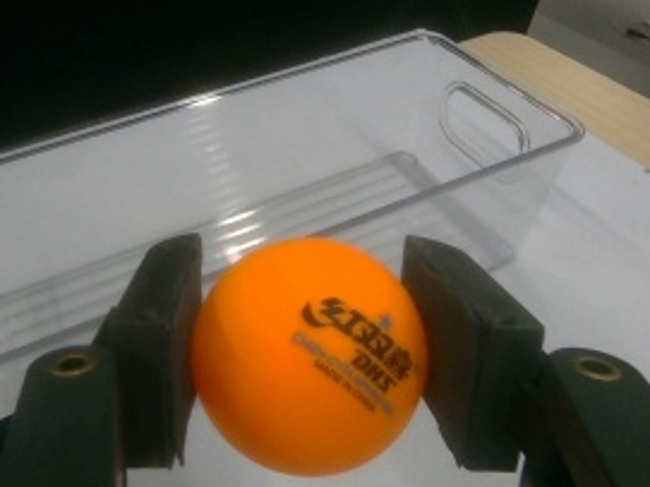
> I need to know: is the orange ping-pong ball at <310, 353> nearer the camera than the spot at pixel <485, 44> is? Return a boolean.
True
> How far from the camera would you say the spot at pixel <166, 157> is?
23.0 centimetres.
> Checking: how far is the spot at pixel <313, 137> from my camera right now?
27.1 centimetres.
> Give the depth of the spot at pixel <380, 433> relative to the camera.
7.2 centimetres.
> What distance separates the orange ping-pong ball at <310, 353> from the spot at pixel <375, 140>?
24.3 centimetres.
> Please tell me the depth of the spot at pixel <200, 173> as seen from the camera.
24.7 centimetres.
